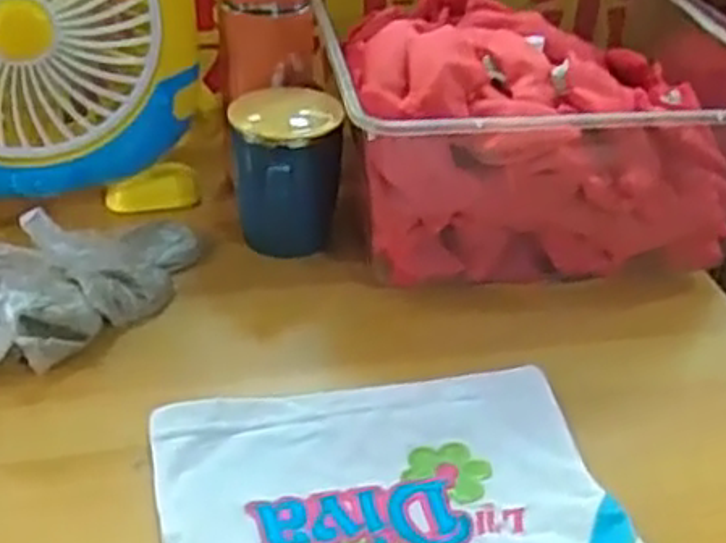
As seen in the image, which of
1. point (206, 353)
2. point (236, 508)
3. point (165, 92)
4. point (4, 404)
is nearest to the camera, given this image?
point (236, 508)

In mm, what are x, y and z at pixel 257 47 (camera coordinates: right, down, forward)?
(-75, -161, 714)

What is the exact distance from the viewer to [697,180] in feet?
2.174

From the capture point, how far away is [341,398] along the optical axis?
0.593 meters

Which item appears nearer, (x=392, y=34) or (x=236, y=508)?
(x=236, y=508)

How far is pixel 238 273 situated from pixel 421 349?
0.457 feet

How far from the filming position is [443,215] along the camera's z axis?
636 mm

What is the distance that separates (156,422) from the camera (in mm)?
558

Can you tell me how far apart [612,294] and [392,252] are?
163mm

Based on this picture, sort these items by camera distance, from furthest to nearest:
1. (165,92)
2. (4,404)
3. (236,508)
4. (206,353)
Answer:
1. (165,92)
2. (206,353)
3. (4,404)
4. (236,508)

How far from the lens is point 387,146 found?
0.609 metres

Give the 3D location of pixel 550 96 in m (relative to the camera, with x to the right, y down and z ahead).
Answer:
(0.123, -0.115, 0.649)

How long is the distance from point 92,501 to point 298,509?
0.367 feet

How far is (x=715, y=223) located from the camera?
67.1 cm

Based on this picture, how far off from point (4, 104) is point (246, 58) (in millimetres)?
169

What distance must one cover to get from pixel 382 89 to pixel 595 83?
0.145 metres

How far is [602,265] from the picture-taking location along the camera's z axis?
0.672 metres

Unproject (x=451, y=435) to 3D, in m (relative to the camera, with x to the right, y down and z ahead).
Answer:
(0.051, 0.094, 0.566)

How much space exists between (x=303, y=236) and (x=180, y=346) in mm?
121

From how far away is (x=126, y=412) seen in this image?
0.592 meters

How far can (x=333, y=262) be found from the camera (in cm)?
71.5

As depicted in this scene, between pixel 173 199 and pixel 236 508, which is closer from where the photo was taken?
pixel 236 508

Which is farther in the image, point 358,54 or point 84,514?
point 358,54
